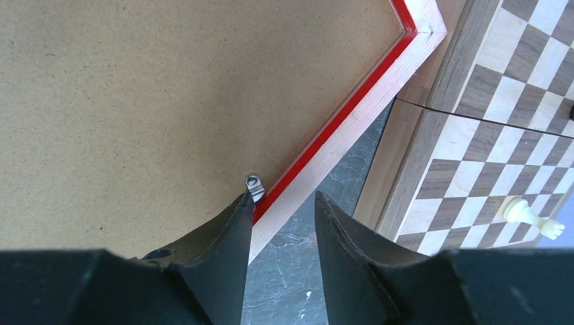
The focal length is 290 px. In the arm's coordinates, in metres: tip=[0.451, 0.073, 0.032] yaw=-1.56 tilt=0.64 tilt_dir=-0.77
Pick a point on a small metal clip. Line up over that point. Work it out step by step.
Small metal clip: at (254, 183)
Spot straight below the gripper: (279, 193)
Error right in the image ~ -0.010 m
Error up in the image ~ 0.004 m
Image right, in the arm's axes = (cos(yaw), sin(yaw)) = (cos(-1.56), sin(-1.56)) = (0.011, -1.000)
Image up, in the arm's axes = (-sin(yaw), cos(yaw)) = (1.000, 0.011)
Move = error right * image right + error up * image up = -0.010 * (0.011, -1.000) + 0.004 * (1.000, 0.011) = (0.004, 0.010) m
New position = tip + move = (0.451, 0.073) + (0.004, 0.010) = (0.455, 0.083) m
Distance to move = sqrt(0.004**2 + 0.010**2) = 0.011 m
Lined up already (within 0.02 m)? 0.011 < 0.02, so yes
